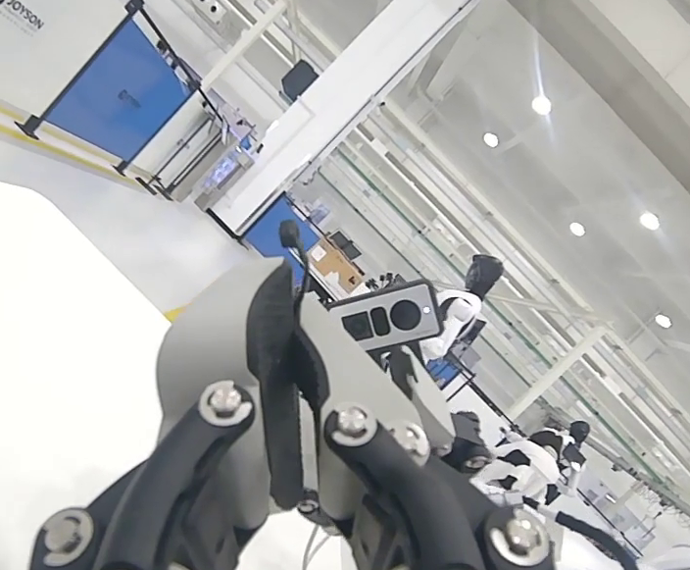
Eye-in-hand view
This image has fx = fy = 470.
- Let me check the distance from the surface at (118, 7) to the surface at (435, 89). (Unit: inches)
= 139.7
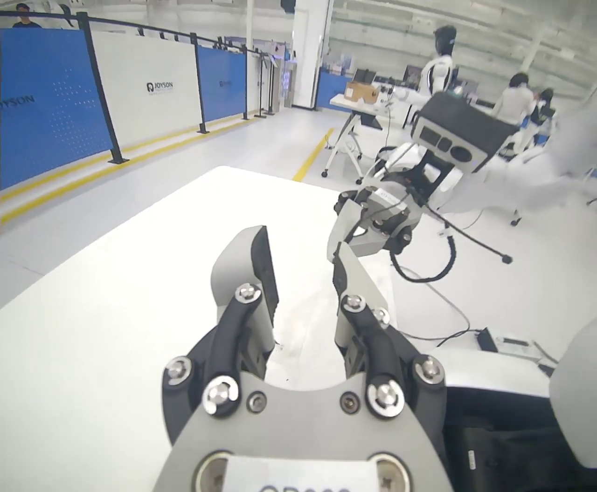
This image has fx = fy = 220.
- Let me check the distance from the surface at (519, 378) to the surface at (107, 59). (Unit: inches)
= 126.9
